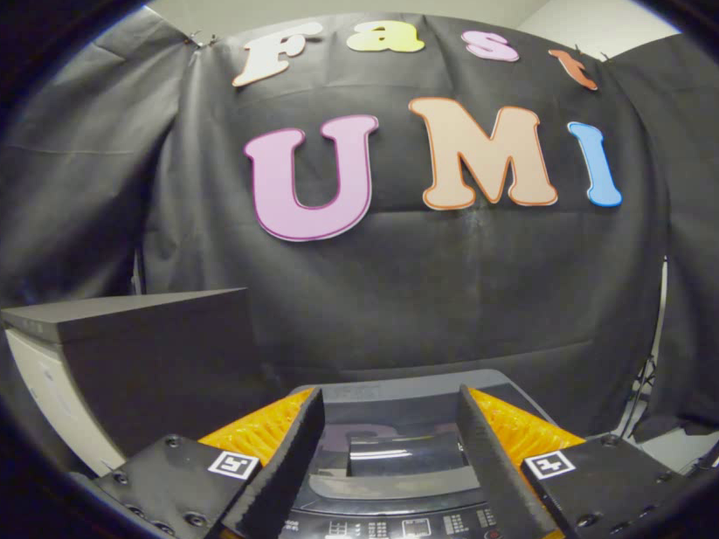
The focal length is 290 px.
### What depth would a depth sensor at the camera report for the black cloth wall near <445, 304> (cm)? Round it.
Relative to the camera, the black cloth wall near <445, 304> sits at a depth of 56 centimetres.

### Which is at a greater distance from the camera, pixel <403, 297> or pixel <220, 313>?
Seen from the camera, of pixel <403, 297> and pixel <220, 313> the further one is pixel <403, 297>.

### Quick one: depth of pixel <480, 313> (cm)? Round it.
The distance from the camera to pixel <480, 313> is 56 centimetres.

